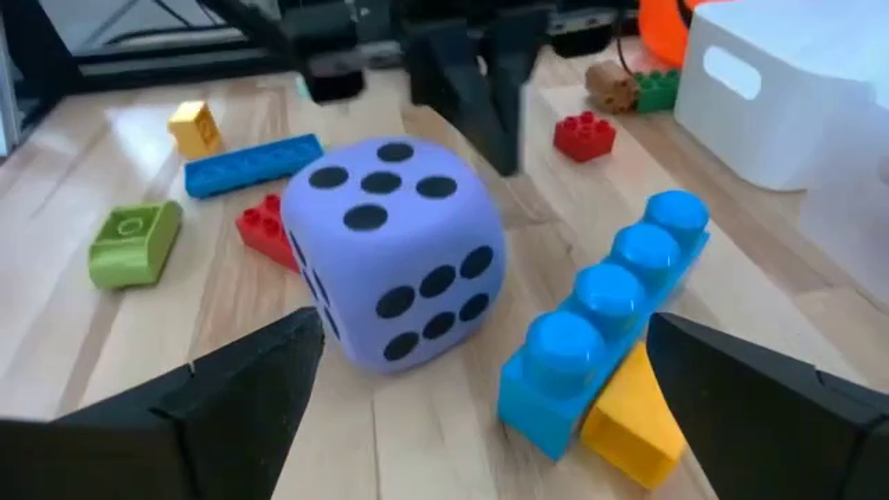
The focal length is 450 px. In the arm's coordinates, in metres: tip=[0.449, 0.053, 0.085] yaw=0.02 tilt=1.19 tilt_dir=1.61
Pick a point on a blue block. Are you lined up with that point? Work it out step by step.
Blue block: pixel (610, 320)
Spot straight below the gripper: (485, 488)
Error right in the image ≈ 0.049 m
Error up in the image ≈ 0.040 m
Image right, in the arm's axes = (cos(yaw), sin(yaw)) = (cos(0.02), sin(0.02)) = (1.000, 0.020)
Image up, in the arm's axes = (-sin(yaw), cos(yaw)) = (-0.020, 1.000)
Move = error right × image right + error up × image up = 0.049 × (1.000, 0.020) + 0.040 × (-0.020, 1.000) = (0.048, 0.041) m
Target = tip + move = (0.449, 0.053) + (0.048, 0.041) = (0.497, 0.094) m
Distance to move = √(0.048² + 0.041²) = 0.063 m
Lined up (within 0.02 m)? 0.063 ≥ 0.02, so no
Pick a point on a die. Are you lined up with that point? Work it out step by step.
Die: pixel (396, 250)
Spot straight below the gripper: (485, 488)
Error right in the image ≈ -0.029 m
Error up in the image ≈ 0.049 m
Image right, in the arm's axes = (cos(yaw), sin(yaw)) = (cos(0.02), sin(0.02)) = (1.000, 0.020)
Image up, in the arm's axes = (-sin(yaw), cos(yaw)) = (-0.020, 1.000)
Move = error right × image right + error up × image up = -0.029 × (1.000, 0.020) + 0.049 × (-0.020, 1.000) = (-0.030, 0.048) m
Target = tip + move = (0.449, 0.053) + (-0.030, 0.048) = (0.419, 0.101) m
Distance to move = √((-0.030)² + 0.048²) = 0.057 m
Lined up (within 0.02 m)? 0.057 ≥ 0.02, so no
